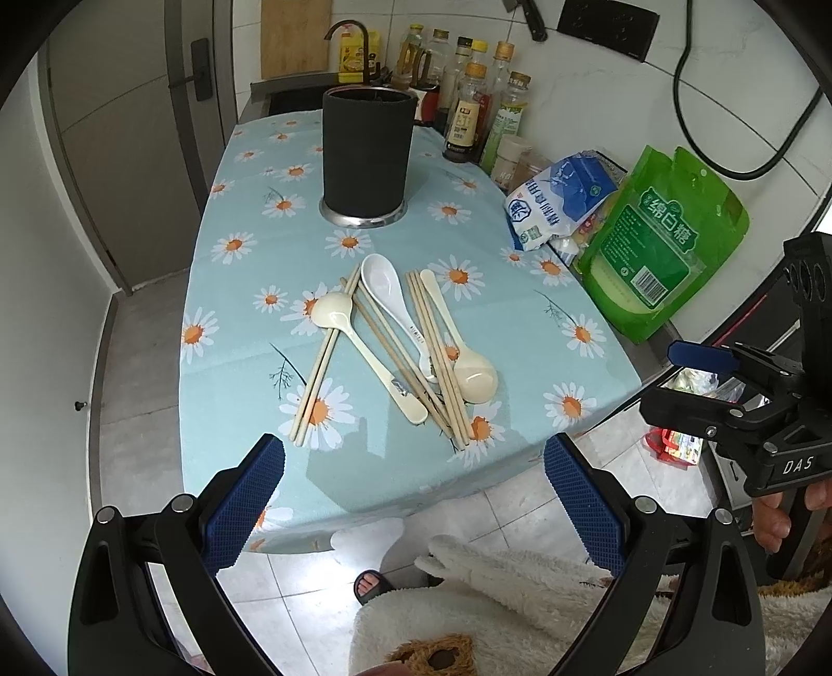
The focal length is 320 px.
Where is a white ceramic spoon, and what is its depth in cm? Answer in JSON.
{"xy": [388, 297], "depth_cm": 30.9}
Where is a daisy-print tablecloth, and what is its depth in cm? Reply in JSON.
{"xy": [250, 333], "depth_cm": 27.6}
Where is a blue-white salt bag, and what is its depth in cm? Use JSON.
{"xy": [559, 203], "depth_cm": 37.7}
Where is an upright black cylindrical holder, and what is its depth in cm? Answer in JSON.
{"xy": [368, 151], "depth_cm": 29.8}
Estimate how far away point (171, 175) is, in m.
0.941
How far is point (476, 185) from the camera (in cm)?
48.5
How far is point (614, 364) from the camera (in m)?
0.316
